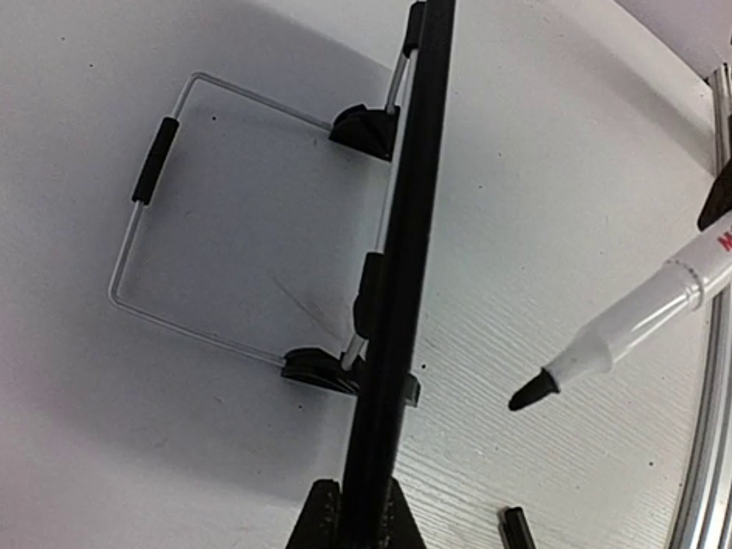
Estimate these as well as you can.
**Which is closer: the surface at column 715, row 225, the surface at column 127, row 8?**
That would be the surface at column 715, row 225.

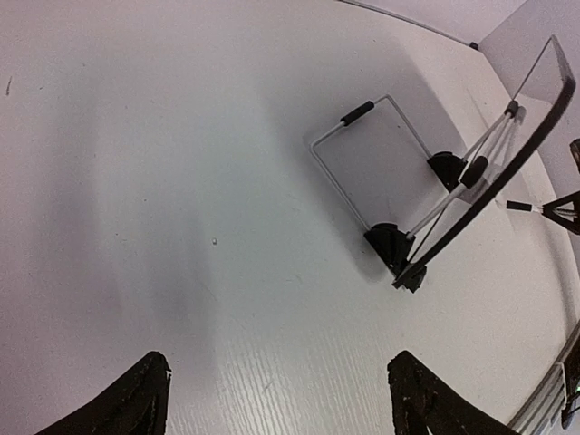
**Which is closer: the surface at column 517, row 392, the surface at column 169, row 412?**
That would be the surface at column 169, row 412.

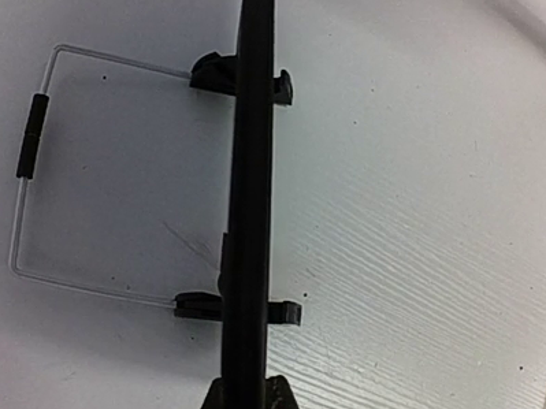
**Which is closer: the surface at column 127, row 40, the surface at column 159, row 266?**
That would be the surface at column 159, row 266.

